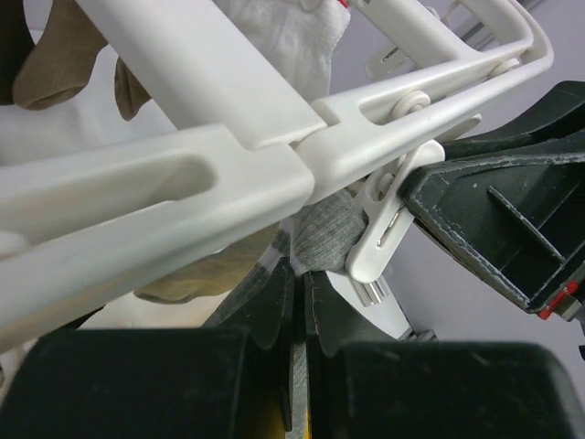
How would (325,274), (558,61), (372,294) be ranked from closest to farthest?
(325,274)
(558,61)
(372,294)

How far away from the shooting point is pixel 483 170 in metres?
0.126

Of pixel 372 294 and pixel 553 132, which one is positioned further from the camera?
pixel 372 294

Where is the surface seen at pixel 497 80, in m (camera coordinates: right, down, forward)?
(0.073, -0.051, 0.129)

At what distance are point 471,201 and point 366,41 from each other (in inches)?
28.02

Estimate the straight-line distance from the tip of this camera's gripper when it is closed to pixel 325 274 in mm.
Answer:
30

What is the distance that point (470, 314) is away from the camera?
2.423 ft

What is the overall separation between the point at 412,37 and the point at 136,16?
0.341 ft

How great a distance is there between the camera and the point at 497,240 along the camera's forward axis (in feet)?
0.469

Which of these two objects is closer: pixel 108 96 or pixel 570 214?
pixel 570 214

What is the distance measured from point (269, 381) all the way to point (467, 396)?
30mm

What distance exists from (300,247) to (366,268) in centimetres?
2.5

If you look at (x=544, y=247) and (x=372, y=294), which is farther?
(x=372, y=294)

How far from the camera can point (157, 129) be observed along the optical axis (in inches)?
22.90

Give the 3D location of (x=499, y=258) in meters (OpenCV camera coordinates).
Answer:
(0.084, 0.016, 0.147)

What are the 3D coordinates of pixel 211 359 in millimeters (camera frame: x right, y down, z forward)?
(-8, 13, 32)

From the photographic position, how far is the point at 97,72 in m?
0.556

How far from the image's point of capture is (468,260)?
0.139 m

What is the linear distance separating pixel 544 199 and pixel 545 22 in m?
0.568

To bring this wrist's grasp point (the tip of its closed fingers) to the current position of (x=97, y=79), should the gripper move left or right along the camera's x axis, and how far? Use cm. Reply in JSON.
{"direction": "left", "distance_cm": 31.3}

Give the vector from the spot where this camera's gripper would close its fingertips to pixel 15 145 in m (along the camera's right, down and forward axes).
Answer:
(-0.353, -0.112, 0.292)

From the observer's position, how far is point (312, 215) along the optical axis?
12.8 cm

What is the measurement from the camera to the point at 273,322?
81mm

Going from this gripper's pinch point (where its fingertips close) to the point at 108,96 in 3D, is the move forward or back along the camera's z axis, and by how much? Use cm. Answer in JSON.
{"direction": "forward", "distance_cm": 40.1}

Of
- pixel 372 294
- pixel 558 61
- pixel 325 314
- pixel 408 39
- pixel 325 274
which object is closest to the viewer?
pixel 325 314

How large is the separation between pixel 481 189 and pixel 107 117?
0.557 metres

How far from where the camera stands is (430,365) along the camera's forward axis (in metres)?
0.032
